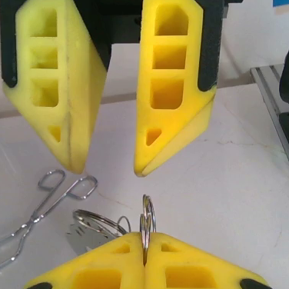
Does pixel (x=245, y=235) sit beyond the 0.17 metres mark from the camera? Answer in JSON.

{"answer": true}

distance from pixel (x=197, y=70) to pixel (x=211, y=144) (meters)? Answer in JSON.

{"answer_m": 0.397}

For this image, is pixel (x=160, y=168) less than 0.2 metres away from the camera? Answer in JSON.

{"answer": false}

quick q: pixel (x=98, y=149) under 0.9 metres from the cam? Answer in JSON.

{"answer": true}

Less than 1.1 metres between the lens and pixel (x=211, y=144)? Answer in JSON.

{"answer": true}

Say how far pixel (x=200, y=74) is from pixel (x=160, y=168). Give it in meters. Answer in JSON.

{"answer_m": 0.371}

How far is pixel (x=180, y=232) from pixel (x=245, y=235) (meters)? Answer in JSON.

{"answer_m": 0.073}

